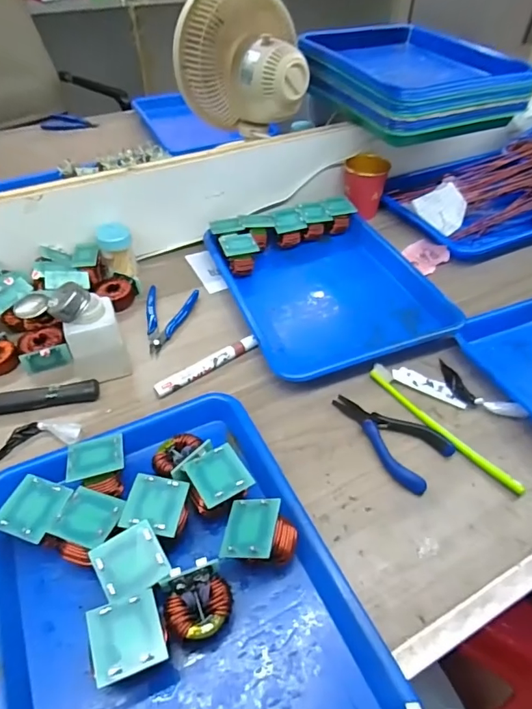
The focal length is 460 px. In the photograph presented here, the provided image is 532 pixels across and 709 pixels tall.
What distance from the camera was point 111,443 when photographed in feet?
1.359

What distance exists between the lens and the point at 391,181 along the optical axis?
89.3 centimetres

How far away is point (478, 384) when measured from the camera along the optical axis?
0.529m

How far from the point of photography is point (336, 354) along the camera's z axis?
54.8 cm

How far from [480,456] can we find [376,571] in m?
0.157

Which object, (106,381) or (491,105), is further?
(491,105)

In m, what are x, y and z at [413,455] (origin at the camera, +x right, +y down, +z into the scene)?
(0.148, 0.102, 0.466)

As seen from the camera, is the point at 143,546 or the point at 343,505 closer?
the point at 143,546

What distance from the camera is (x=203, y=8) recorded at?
0.689m

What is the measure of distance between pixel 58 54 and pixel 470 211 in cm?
182.0

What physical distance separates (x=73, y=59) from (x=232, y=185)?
1.666 metres

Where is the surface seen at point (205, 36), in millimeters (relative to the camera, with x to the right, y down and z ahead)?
(-92, -481, 700)

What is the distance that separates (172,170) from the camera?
0.646m

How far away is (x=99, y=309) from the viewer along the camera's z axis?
1.588 feet

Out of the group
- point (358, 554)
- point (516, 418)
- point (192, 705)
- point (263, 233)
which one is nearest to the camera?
point (192, 705)

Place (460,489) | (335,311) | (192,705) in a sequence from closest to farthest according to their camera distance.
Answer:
(192,705), (460,489), (335,311)

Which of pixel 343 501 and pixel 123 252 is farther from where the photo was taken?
pixel 123 252

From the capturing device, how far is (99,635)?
30.6cm

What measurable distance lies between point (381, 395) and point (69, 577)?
350 millimetres

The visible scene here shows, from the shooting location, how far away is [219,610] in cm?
33.2

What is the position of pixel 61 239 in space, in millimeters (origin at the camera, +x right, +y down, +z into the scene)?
(-276, -155, 625)

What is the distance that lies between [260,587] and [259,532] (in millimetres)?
50

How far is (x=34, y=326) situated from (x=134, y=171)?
0.817ft
